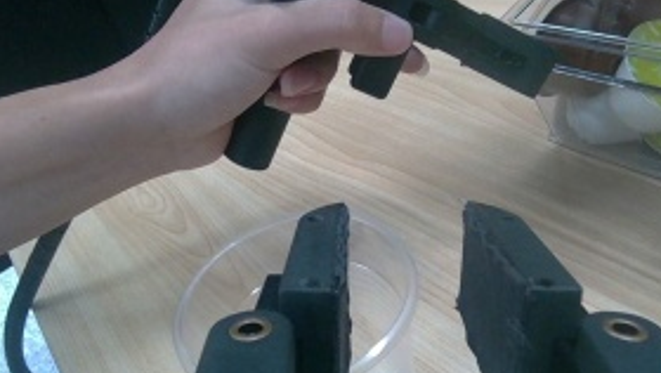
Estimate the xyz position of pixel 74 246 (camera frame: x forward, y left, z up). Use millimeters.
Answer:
(370, 179, -43)

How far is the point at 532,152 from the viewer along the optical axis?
32.3 centimetres

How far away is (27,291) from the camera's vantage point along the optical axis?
31.8 centimetres

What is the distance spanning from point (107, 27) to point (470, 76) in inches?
39.79

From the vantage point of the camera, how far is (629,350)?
0.062 meters

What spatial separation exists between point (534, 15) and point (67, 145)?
0.233m

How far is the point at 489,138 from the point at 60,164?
25.7 centimetres

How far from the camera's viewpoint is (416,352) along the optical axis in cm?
22.6

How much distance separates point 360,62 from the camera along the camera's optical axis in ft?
0.741

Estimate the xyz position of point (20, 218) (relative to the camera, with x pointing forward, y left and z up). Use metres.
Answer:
(0.225, 0.131, -0.014)

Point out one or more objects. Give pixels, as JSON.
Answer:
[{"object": "clear plastic cup", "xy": [220, 298]}]

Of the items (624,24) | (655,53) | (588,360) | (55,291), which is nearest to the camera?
(588,360)

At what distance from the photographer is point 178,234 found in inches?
13.69

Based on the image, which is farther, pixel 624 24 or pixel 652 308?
pixel 624 24

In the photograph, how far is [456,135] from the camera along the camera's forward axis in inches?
14.17

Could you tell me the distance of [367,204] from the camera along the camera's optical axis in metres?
0.323

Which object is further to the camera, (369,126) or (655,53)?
(369,126)

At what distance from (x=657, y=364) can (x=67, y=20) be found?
1.286 metres
